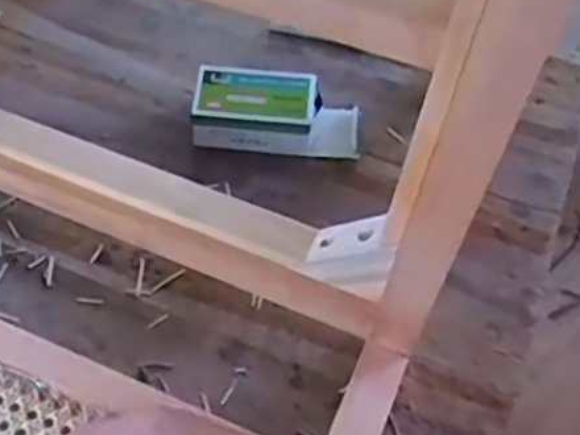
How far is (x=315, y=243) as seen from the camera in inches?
21.54

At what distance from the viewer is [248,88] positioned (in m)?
0.747

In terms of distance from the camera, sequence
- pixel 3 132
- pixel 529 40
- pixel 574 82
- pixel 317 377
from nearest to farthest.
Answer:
pixel 529 40
pixel 3 132
pixel 317 377
pixel 574 82

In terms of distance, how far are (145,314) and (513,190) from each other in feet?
1.269

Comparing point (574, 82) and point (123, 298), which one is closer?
point (123, 298)

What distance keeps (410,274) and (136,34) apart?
464mm

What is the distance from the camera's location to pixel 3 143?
0.585 metres

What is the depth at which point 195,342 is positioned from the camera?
687 millimetres

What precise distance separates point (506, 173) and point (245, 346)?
0.328 m

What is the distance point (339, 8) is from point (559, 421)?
1.187 m

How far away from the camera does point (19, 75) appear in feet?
2.601

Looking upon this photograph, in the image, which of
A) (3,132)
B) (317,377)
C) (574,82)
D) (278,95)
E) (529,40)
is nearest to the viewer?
(529,40)

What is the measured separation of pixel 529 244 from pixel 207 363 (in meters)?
0.326

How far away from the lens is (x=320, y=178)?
2.483ft

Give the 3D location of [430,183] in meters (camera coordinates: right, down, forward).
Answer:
(0.078, -0.019, 0.437)

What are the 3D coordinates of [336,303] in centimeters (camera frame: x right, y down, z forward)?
(3.3, 6.1, 55.3)

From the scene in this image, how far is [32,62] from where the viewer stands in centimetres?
79.9

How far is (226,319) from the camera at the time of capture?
0.696 metres

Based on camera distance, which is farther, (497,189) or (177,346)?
(497,189)

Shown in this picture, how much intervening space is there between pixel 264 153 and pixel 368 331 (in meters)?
0.281

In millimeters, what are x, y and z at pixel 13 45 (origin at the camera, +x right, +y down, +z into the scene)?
(-294, -183, 807)

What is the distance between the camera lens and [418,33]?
0.451 metres

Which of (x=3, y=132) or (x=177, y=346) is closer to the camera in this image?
(x=3, y=132)
